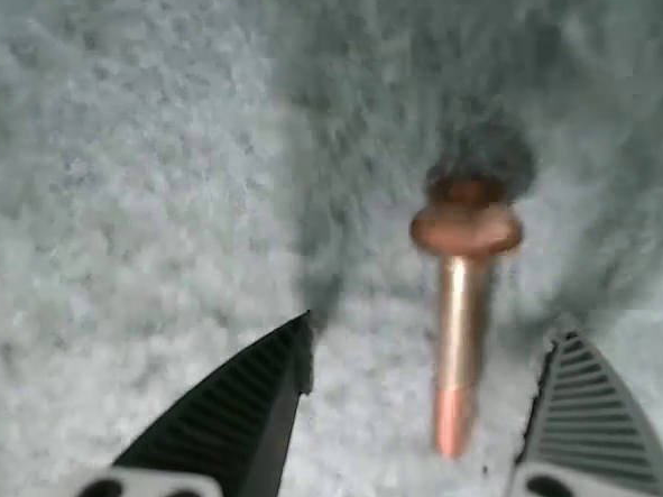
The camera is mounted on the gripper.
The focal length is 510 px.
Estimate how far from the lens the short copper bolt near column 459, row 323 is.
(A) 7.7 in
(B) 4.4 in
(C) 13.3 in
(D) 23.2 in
B
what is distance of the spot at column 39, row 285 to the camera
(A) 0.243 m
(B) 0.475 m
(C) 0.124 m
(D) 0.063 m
C
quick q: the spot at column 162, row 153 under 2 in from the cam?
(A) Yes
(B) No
B
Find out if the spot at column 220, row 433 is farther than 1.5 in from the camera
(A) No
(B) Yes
B
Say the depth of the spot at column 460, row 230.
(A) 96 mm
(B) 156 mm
A
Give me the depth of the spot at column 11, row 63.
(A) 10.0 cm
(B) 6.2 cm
A
